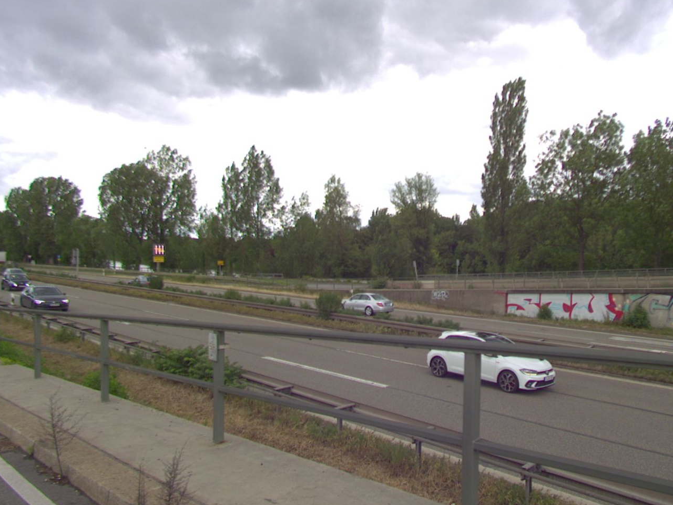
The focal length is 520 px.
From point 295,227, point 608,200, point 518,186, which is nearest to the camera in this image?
point 608,200

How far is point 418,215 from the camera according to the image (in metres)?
60.1

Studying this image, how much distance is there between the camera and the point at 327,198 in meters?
73.0

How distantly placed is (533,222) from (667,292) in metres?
13.6

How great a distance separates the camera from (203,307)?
123ft

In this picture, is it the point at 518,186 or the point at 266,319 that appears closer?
the point at 266,319

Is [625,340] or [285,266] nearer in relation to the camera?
[625,340]

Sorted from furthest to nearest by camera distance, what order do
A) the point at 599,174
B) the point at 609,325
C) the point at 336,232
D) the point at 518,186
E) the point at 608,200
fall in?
the point at 336,232, the point at 518,186, the point at 599,174, the point at 608,200, the point at 609,325

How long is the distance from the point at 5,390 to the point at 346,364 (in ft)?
40.5

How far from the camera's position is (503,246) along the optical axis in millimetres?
45130

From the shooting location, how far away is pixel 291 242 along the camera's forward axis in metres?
80.5

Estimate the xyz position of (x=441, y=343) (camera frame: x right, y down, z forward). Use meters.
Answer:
(3.54, 2.99, 17.36)

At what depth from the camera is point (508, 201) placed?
5027cm

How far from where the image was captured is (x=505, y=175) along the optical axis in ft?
164

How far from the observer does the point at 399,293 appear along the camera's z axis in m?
43.9

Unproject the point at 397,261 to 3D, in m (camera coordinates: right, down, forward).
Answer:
(8.36, 1.23, 70.94)

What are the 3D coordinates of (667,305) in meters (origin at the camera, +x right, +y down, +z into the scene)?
(19.21, 2.96, 28.60)

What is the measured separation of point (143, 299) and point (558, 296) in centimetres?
3219

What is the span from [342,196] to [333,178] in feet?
20.0

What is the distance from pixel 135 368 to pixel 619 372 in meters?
15.7

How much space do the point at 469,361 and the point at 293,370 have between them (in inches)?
231

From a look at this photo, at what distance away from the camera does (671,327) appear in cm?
2838

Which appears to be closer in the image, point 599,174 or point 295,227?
point 599,174
